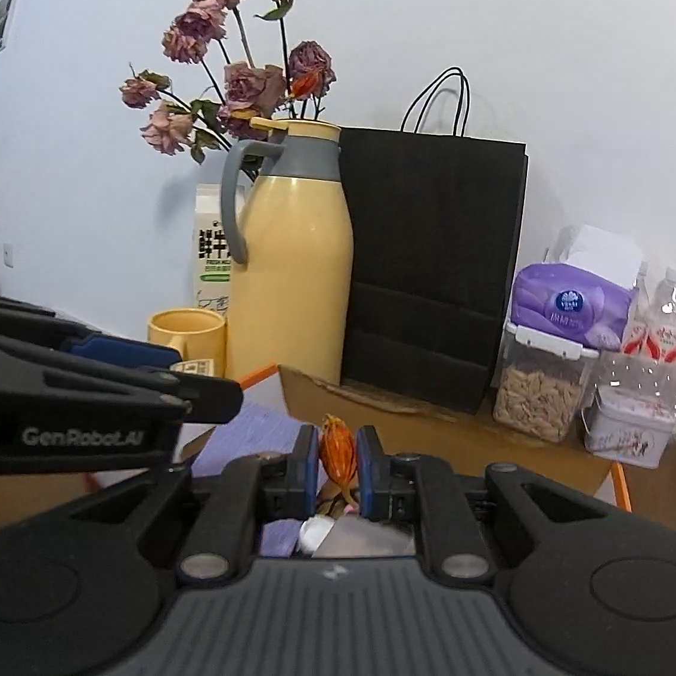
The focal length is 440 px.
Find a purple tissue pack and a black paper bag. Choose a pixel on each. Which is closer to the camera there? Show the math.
Purple tissue pack: pixel (562, 300), depth ≈ 42.9 cm
Black paper bag: pixel (436, 206), depth ≈ 50.5 cm
Comparison: 42.9 < 50.5
Closer to the camera: purple tissue pack
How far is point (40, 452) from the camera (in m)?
0.077
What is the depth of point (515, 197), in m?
0.446
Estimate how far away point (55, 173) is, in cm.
103.5
